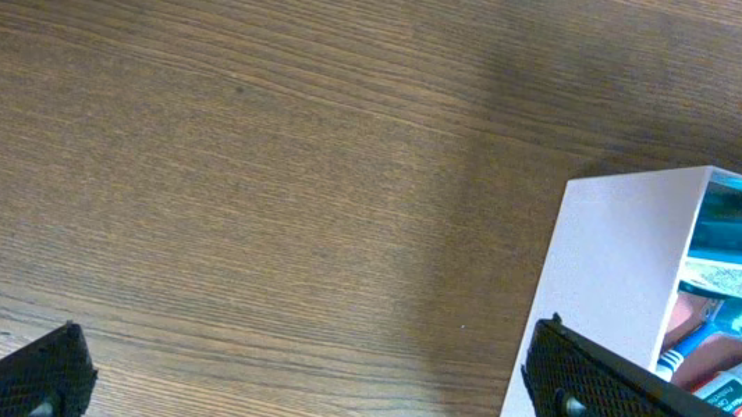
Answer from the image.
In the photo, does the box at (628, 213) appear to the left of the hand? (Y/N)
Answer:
N
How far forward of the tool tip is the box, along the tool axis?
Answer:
11.2 centimeters
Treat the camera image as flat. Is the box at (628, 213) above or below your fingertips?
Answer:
above
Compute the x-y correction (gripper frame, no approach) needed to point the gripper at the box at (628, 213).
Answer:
right: 14.8 centimeters and down: 3.1 centimeters
